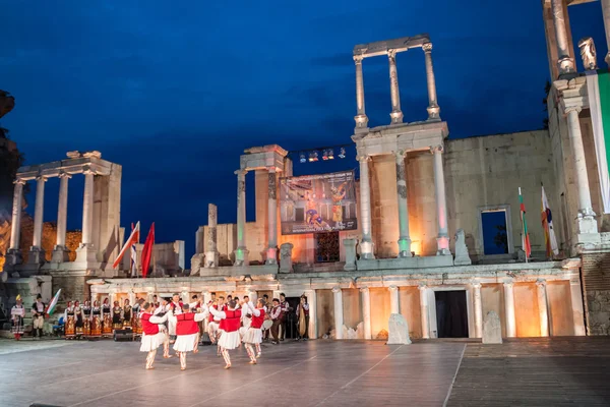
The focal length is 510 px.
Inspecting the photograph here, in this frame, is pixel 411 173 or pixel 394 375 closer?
pixel 394 375

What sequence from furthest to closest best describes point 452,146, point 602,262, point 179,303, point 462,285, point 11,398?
point 452,146 → point 462,285 → point 602,262 → point 179,303 → point 11,398

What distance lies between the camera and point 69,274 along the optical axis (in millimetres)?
31094

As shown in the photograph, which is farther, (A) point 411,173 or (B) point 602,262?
(A) point 411,173

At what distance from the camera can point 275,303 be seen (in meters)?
21.5

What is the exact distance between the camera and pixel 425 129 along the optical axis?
26344mm

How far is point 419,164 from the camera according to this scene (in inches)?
1120

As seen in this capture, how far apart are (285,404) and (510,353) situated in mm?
7600

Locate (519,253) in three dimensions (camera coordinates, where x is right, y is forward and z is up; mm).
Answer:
(10087, 24219, -2372)

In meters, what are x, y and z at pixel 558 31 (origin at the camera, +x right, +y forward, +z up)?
(10.87, 22.02, 7.38)

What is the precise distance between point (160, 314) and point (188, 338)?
5.67 feet

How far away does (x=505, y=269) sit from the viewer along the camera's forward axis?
70.4 feet

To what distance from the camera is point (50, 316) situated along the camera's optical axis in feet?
92.2

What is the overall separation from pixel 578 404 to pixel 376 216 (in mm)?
21547

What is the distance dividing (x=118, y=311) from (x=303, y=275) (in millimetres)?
9237

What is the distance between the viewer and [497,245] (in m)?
47.0

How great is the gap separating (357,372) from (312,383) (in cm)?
149

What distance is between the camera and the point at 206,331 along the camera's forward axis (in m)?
21.5

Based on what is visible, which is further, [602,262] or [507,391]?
[602,262]

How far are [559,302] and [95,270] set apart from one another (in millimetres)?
25450

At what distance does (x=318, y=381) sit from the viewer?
34.6 feet

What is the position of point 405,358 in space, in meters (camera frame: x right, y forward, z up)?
(2.63, 13.47, -4.06)

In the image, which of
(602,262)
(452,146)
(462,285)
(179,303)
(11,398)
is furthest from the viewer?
(452,146)
